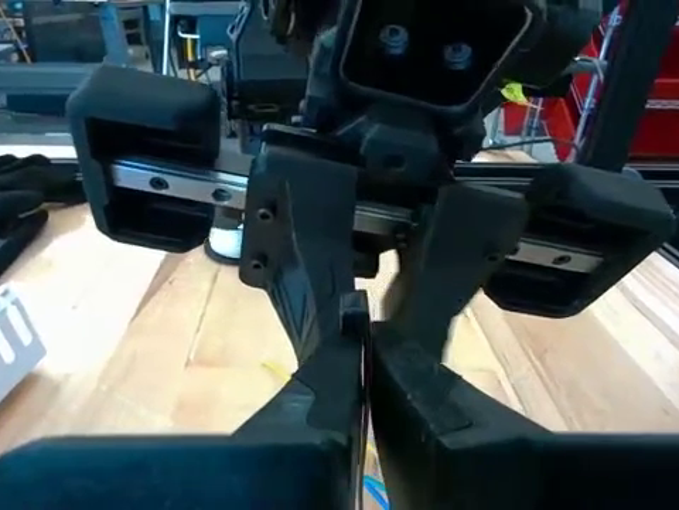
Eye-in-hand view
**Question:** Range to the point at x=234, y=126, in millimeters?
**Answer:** 459

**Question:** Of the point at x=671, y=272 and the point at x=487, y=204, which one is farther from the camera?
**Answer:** point at x=671, y=272

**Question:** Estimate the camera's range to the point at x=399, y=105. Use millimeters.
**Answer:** 135

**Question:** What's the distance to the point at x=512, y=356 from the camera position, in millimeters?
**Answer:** 300

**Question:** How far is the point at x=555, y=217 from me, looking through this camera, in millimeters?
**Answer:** 151

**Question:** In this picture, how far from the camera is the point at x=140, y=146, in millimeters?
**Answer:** 131

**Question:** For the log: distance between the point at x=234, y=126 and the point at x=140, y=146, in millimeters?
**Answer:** 346

